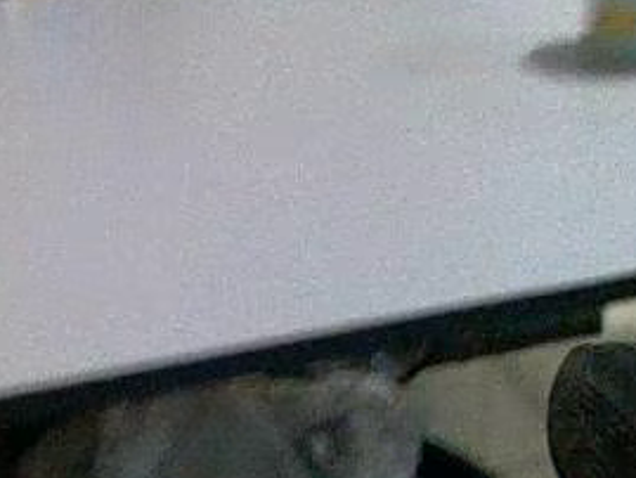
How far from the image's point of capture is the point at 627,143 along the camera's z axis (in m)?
0.49

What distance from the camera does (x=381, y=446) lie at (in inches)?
35.15

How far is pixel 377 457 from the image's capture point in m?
0.89

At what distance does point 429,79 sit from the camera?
0.59 meters

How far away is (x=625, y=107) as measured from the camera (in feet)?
1.74

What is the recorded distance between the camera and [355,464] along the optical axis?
0.88 m

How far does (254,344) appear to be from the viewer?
354 millimetres
